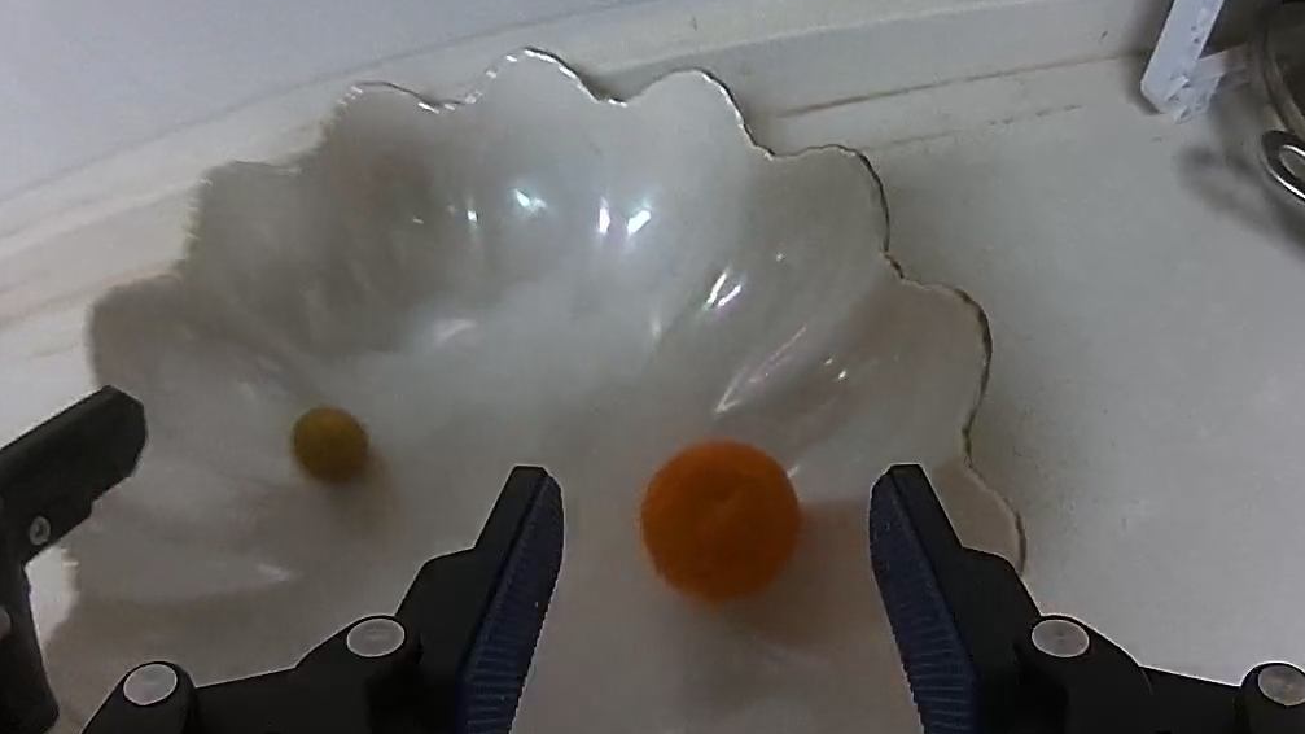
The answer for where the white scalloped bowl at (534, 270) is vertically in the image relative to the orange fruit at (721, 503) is up.
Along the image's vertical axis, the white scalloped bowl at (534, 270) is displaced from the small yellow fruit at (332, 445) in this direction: up.
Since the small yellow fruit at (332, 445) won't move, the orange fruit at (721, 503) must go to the left in the image to meet it.
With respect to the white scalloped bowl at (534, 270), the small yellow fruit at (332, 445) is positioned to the left in the frame.
